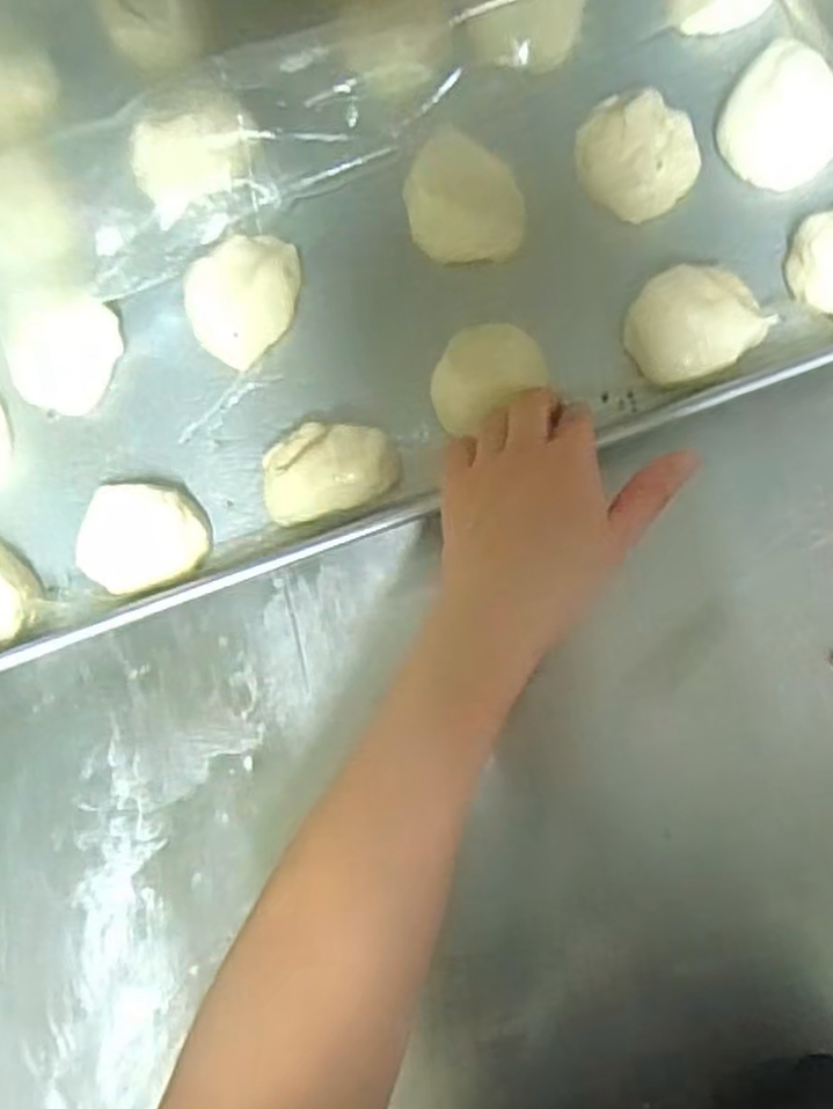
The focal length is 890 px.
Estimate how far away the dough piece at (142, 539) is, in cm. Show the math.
Opposite edges: (75, 545), (211, 544)
Real span ≈ 7.6 cm
Span in the image = sqrt((211 - 75)^2 + (545 - 544)^2) = 136 px
Depth = focal length * real span / span in the image = 890 * 7.6 / 136 = 49.7 cm
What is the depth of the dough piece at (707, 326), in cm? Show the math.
Opposite edges: (636, 368), (744, 282)
Real span ≈ 7.2 cm
Span in the image = sqrt((744 - 636)^2 + (368 - 282)^2) = 138 px
Depth = focal length * real span / span in the image = 890 * 7.2 / 138 = 46.4 cm
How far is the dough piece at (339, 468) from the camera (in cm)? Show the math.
Opposite edges: (261, 471), (400, 471)
Real span ≈ 7.5 cm
Span in the image = 400 - 261 = 139 px
Depth = focal length * real span / span in the image = 890 * 7.5 / 139 = 48.0 cm
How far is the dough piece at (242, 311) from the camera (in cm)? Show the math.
Opposite edges: (241, 234), (241, 372)
Real span ≈ 7.7 cm
Span in the image = 372 - 234 = 138 px
Depth = focal length * real span / span in the image = 890 * 7.7 / 138 = 49.7 cm
